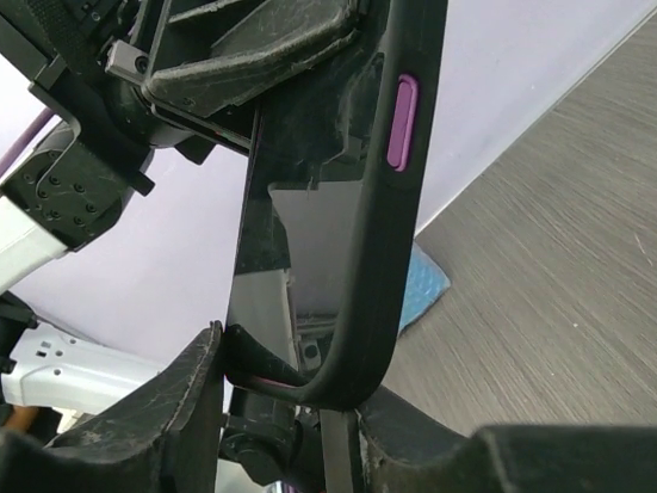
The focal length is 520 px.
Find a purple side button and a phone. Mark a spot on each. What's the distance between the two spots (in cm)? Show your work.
Purple side button: at (404, 113), depth ≈ 9.7 cm
Phone: at (341, 130), depth ≈ 11.1 cm
Offset across the image ≈ 1.0 cm
Depth offset = 11.1 - 9.7 = 1.4 cm
Straight-line distance = √(offset across the image² + depth offset²) = √(1.0² + 1.4²) = 1.7 cm
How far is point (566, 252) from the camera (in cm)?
46.8
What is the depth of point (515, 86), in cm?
65.9
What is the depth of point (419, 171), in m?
0.097
